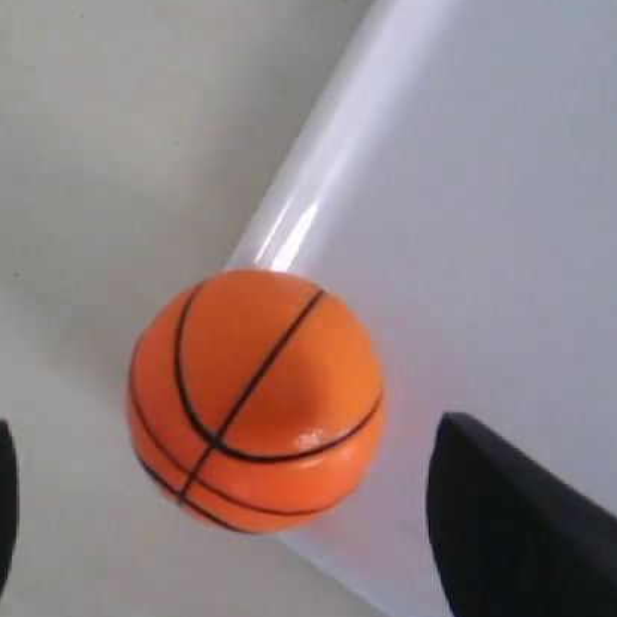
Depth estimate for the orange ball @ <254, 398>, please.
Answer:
5.6 inches.
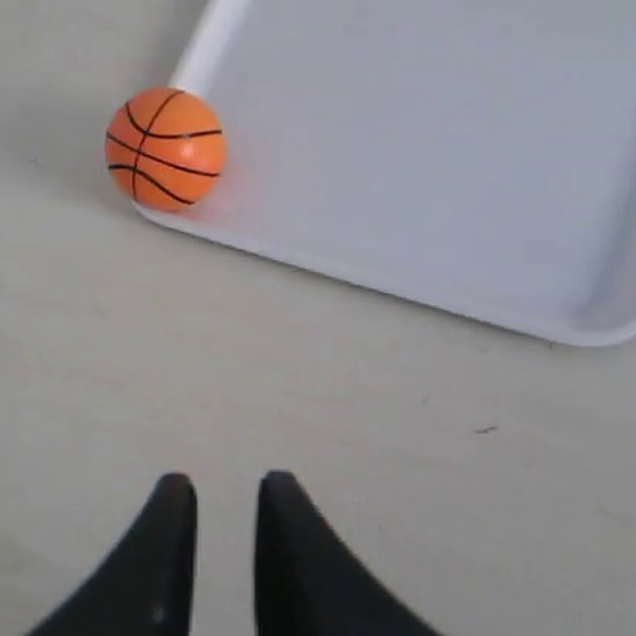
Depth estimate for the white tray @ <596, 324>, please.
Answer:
12.3 inches.
